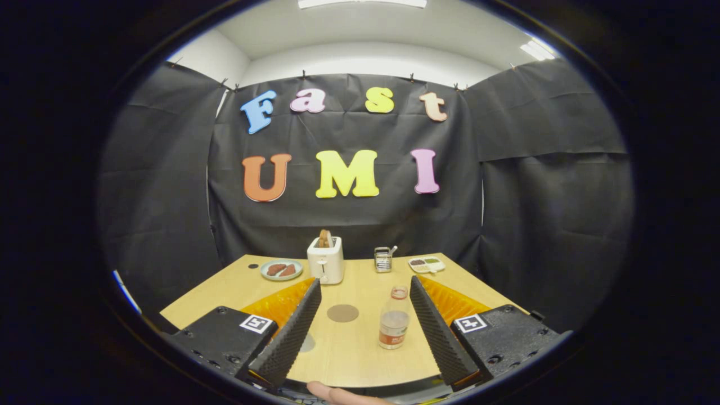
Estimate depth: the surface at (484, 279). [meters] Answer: Depth: 1.003 m.
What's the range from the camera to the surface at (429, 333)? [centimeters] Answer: 8.3 cm or so.
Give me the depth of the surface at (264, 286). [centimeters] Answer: I'd say 57.2 cm.
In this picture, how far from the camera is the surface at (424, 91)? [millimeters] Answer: 1042 mm.
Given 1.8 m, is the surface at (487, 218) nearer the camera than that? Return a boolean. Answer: True
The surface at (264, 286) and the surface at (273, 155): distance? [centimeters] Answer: I get 82.5 cm.
